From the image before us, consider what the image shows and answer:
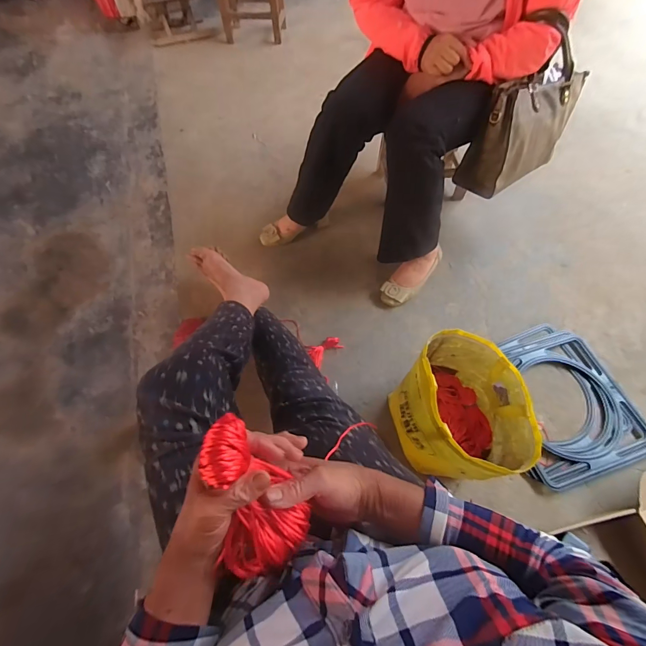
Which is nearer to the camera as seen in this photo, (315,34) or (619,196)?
(619,196)

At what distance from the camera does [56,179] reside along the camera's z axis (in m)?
1.372

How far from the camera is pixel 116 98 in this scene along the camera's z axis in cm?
159.1

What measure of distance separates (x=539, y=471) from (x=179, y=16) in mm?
2382

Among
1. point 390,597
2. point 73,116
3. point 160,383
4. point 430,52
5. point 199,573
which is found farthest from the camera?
point 73,116

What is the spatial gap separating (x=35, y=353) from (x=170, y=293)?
1.361ft

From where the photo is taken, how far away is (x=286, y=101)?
4.987ft

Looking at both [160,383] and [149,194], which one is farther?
[149,194]

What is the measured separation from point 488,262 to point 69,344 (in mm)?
1295

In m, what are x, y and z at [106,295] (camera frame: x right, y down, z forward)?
(-0.686, -0.087, 1.138)

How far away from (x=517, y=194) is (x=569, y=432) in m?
0.816

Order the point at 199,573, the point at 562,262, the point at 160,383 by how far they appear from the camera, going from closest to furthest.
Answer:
the point at 199,573 < the point at 160,383 < the point at 562,262

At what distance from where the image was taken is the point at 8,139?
4.777 ft

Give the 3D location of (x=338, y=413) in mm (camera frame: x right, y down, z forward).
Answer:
(26, 154, 618)

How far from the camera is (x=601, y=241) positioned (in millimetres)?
1217

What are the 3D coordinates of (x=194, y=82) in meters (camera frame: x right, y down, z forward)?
(-0.586, -1.095, 1.617)

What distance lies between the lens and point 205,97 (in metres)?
1.578

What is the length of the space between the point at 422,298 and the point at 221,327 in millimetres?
625

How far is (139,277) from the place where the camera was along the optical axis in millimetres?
1148

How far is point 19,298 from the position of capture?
3.652 feet

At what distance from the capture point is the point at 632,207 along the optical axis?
129.6 centimetres

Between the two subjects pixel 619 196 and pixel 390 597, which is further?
pixel 619 196

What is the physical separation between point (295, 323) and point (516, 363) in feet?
2.002
